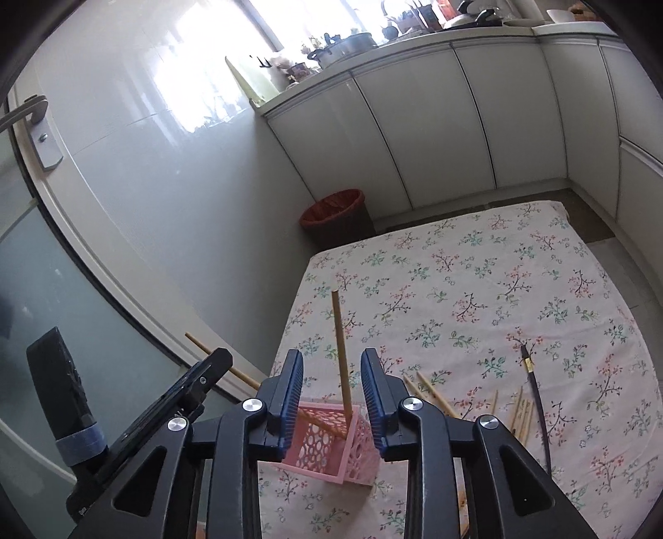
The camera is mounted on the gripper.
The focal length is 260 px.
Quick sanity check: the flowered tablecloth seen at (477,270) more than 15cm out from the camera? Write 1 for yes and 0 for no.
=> 1
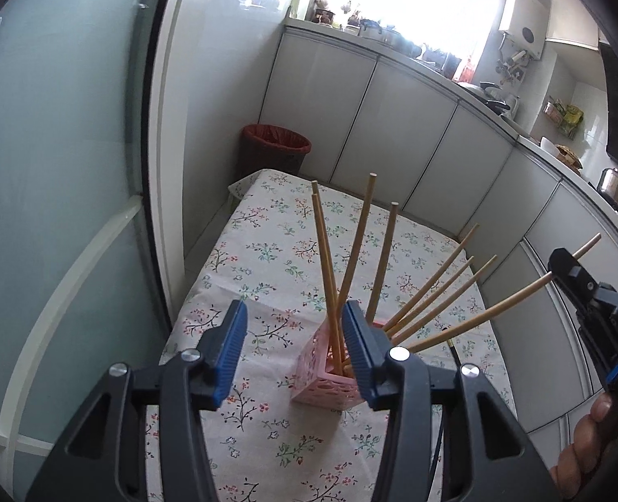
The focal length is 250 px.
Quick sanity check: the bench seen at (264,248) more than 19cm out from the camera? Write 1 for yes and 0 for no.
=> 1
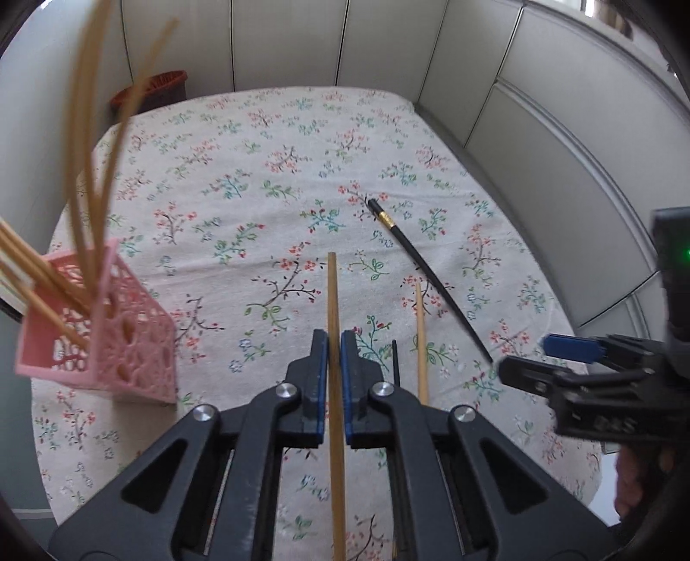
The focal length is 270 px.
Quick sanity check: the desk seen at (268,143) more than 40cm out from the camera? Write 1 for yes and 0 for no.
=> 0
